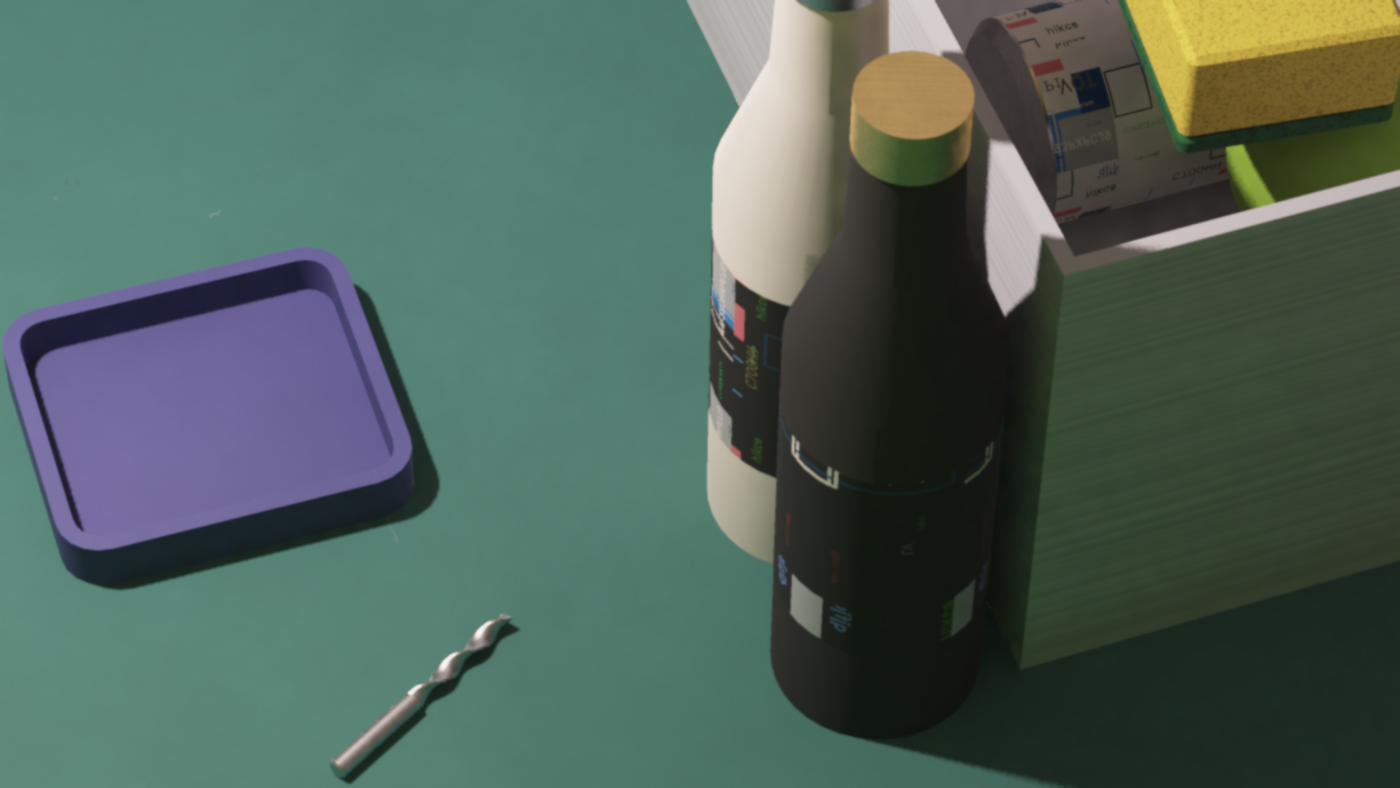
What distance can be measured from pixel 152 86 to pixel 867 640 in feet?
1.10

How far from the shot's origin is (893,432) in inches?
45.49

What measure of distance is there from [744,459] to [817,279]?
127 mm

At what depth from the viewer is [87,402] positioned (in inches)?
52.44

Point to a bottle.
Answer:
(890, 425)

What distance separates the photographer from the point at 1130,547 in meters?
1.25

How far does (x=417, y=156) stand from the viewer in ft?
4.60

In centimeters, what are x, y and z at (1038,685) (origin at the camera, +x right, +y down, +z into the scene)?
(9.6, 8.3, 127.3)

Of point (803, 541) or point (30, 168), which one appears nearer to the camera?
point (803, 541)

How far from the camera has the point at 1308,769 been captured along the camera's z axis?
4.118 ft

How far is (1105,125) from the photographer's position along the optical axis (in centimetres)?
133.6

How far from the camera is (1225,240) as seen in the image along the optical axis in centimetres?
115.9

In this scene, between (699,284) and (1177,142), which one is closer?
(1177,142)

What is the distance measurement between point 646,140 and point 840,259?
0.27 metres

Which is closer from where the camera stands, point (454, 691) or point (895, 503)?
point (895, 503)

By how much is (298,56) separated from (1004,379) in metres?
0.35

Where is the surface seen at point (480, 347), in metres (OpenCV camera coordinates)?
(-0.066, -0.014, 1.351)

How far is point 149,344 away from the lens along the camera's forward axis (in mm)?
1347
